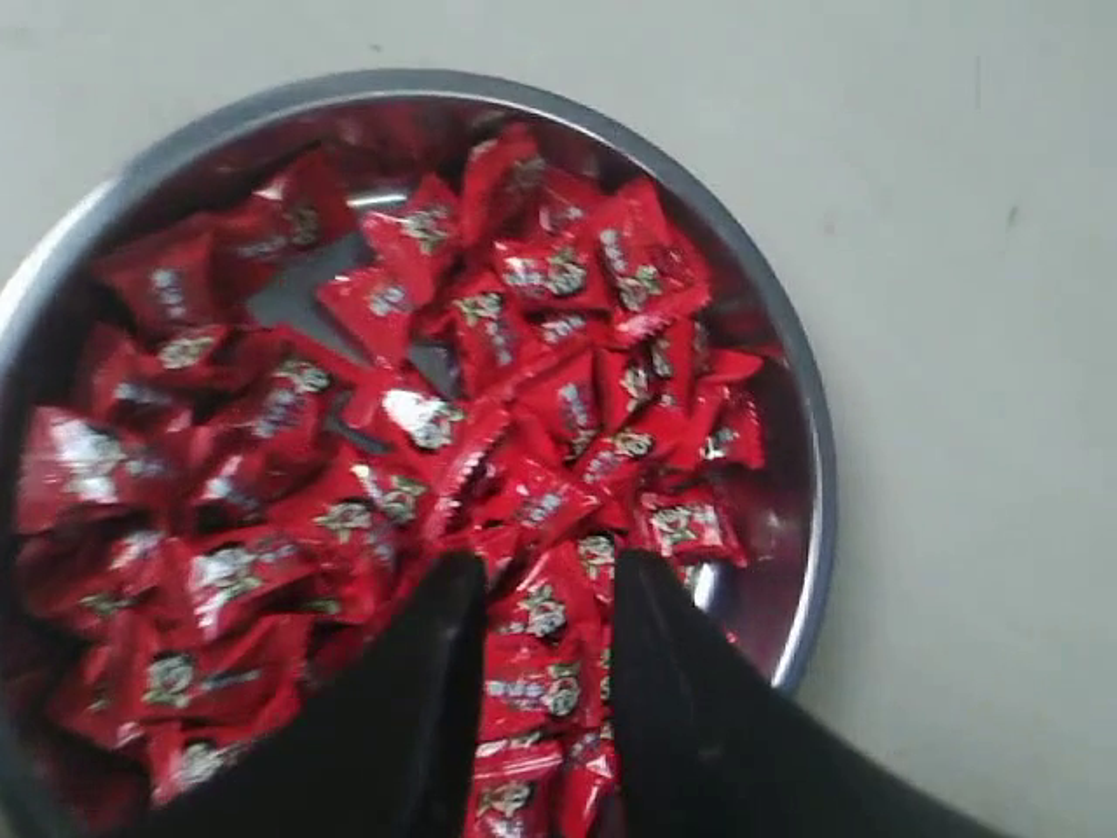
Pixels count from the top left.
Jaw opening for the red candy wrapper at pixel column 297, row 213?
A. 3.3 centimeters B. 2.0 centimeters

B. 2.0 centimeters

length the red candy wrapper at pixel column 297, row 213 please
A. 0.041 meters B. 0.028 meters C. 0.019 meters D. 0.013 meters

A. 0.041 meters

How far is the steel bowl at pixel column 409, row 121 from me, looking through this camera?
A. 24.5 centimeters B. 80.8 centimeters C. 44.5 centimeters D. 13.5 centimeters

A. 24.5 centimeters

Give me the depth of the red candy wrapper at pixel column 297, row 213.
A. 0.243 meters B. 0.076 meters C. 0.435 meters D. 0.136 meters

A. 0.243 meters

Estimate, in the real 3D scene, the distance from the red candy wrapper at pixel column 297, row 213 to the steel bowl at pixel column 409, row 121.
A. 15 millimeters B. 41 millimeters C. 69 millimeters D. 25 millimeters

B. 41 millimeters

